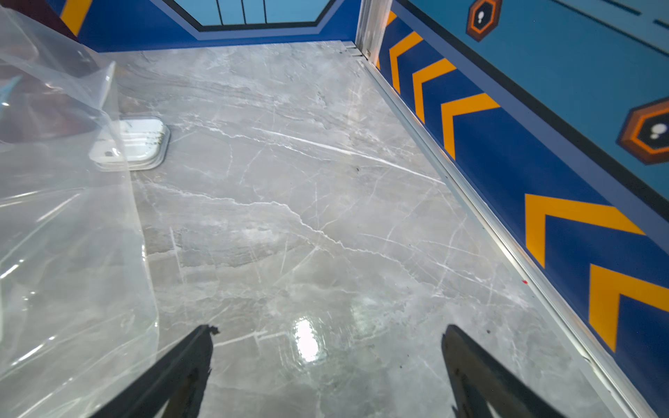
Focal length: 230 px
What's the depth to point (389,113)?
32.9 cm.
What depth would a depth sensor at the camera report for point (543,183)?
23.9 cm.
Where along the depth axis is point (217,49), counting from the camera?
38.2 cm.
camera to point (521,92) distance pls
24.0 cm.
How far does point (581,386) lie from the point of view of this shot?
17.2 cm.
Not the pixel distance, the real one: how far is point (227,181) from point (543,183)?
32.2 cm.
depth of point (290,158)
26.5 cm.
